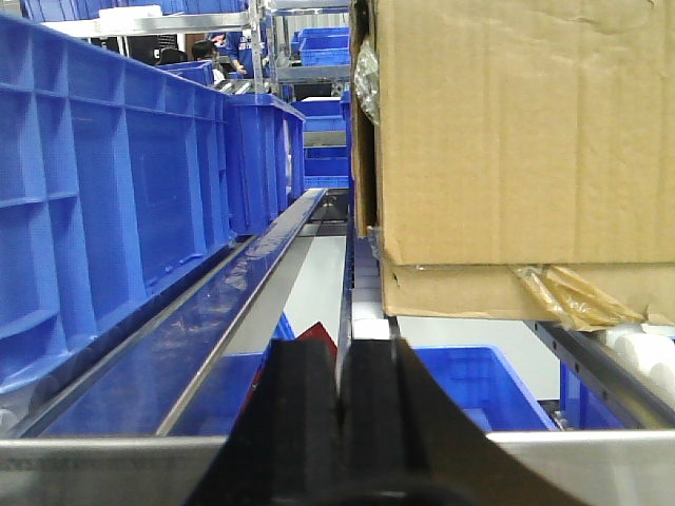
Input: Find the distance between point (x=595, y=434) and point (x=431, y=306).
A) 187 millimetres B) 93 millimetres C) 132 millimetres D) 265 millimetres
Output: C)
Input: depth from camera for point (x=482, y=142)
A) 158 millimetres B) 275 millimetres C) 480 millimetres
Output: B)
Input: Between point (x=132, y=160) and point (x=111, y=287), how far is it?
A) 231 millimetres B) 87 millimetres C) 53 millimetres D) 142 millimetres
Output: B)
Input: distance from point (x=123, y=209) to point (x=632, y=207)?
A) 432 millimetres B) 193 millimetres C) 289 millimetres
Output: C)
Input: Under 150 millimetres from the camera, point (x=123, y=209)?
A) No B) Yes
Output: A)
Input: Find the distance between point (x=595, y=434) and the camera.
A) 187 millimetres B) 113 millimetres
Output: A)
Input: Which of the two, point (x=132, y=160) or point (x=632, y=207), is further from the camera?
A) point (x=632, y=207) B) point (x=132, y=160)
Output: B)
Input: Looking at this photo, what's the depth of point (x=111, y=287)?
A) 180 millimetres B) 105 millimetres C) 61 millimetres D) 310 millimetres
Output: D)
